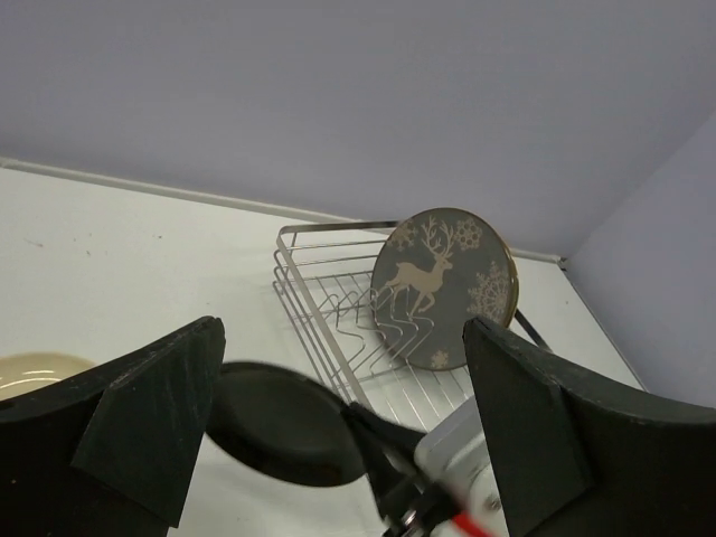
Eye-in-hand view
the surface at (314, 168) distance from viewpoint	28.2 in
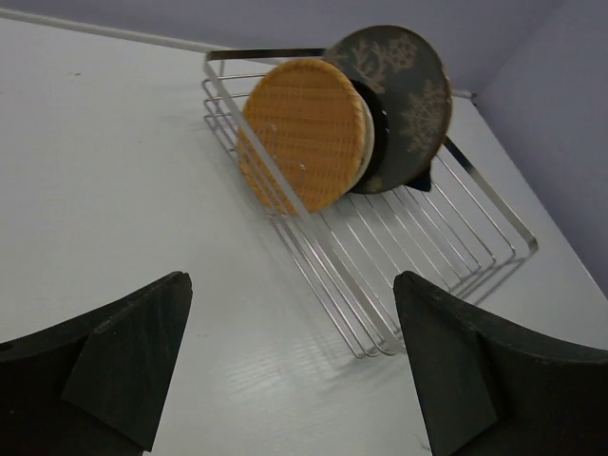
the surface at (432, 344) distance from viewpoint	4.1 in
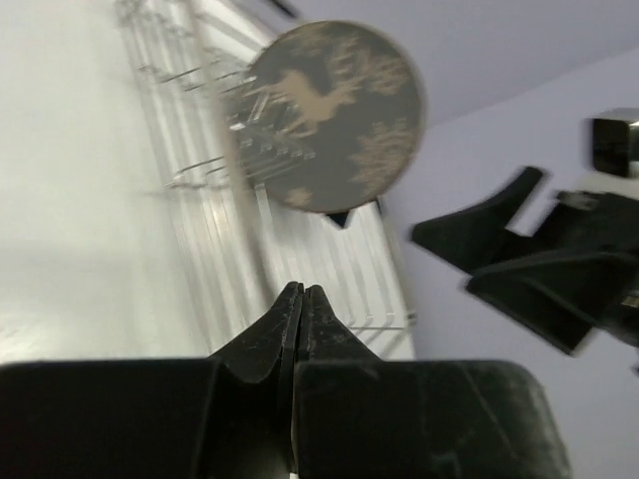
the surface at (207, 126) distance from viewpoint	17.1 in
